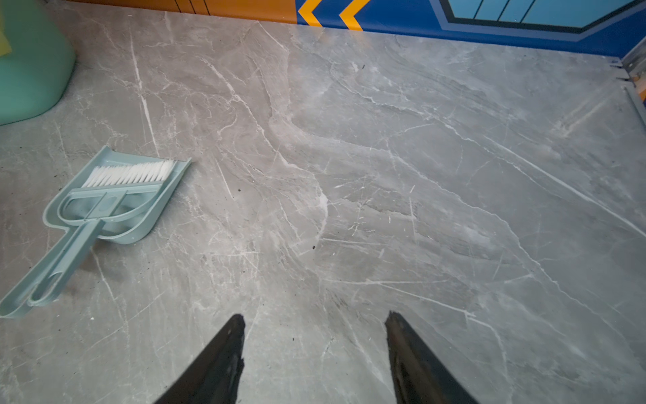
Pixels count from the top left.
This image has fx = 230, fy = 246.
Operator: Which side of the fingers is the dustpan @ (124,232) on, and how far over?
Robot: Left 19.2 cm
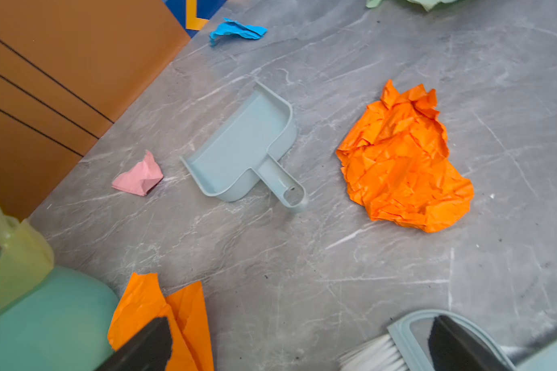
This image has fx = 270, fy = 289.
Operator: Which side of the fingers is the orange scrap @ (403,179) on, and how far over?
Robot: Right 7.6 cm
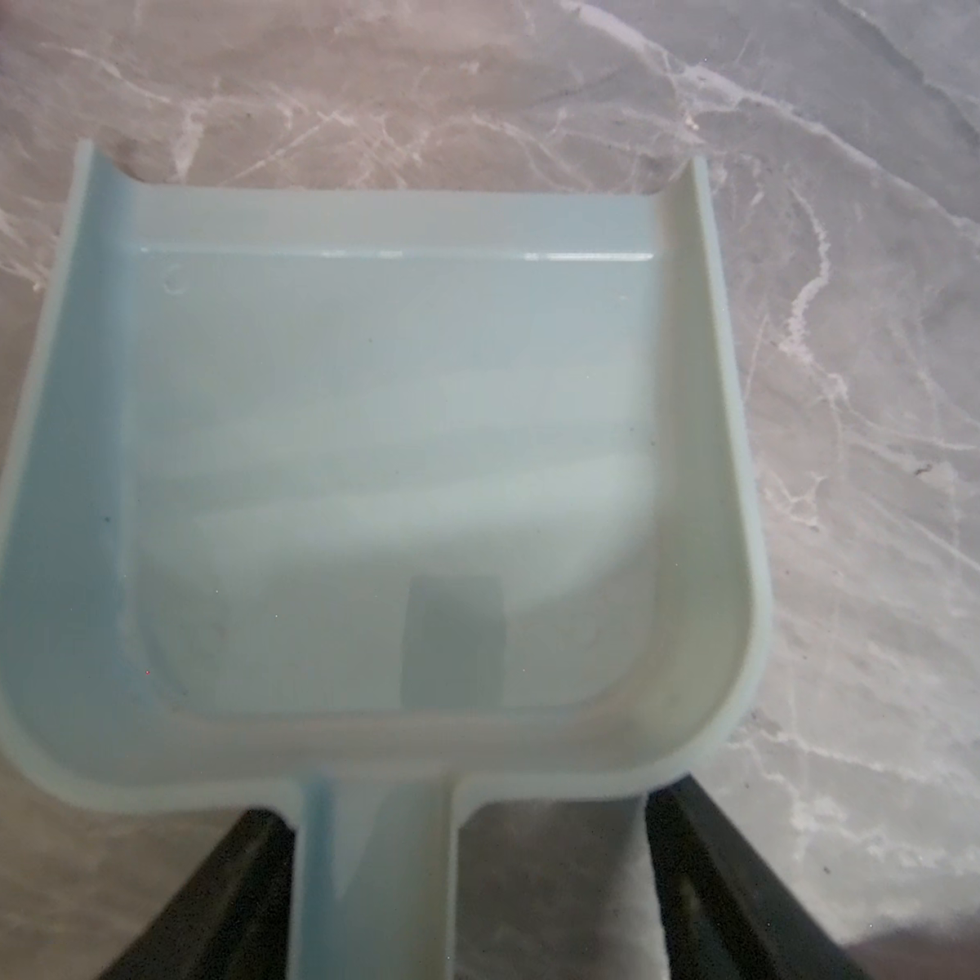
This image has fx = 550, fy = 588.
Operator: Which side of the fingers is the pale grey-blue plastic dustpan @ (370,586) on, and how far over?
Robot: Left 2.1 cm
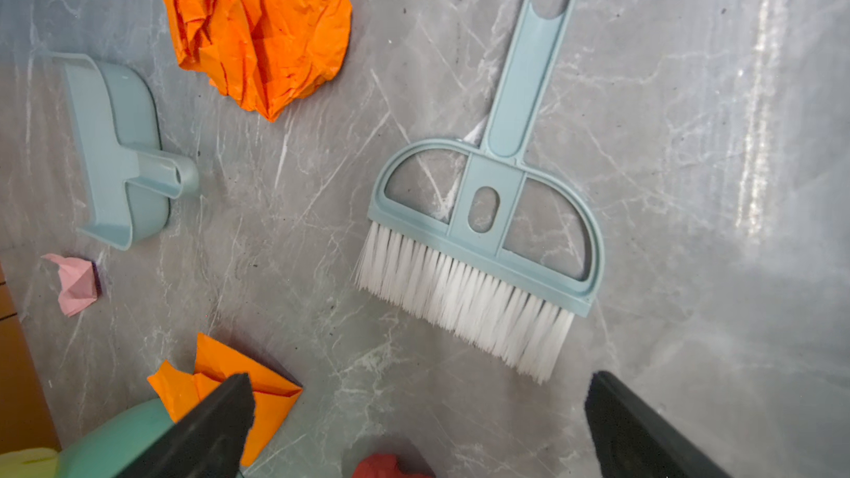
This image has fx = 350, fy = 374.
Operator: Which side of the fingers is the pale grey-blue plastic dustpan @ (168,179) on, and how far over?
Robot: Left 14.4 cm
